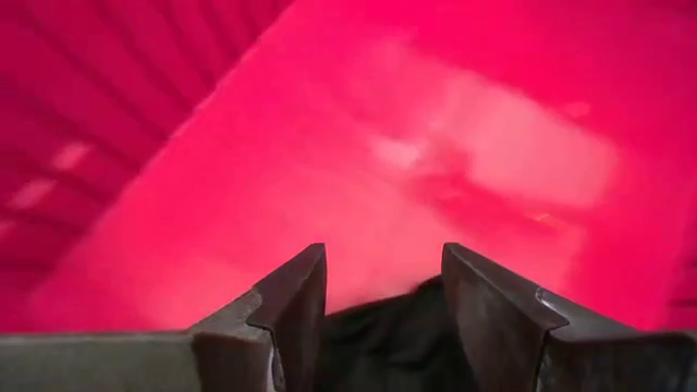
How far does the hand need to go straight ahead to be even with the black garment at pixel (390, 332)?
=> 3.3in
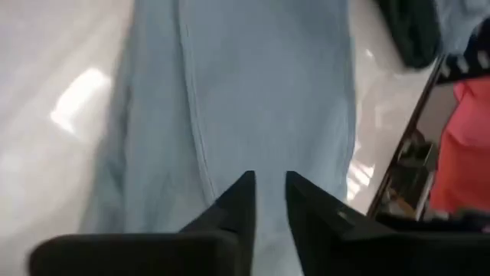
How far does the hand need to go straight ahead to be even with the light blue garment at pixel (233, 103)?
=> 7.6in
